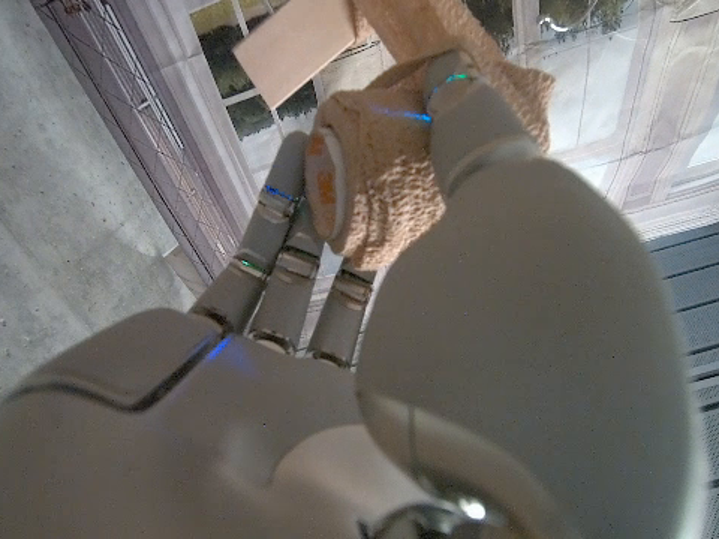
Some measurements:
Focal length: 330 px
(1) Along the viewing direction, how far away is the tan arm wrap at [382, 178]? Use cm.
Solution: about 9.8 cm
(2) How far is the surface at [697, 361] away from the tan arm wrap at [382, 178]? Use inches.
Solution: about 74.7 in
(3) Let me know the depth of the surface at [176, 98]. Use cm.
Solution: about 58.5 cm
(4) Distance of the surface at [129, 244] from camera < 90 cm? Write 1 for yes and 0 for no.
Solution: 1
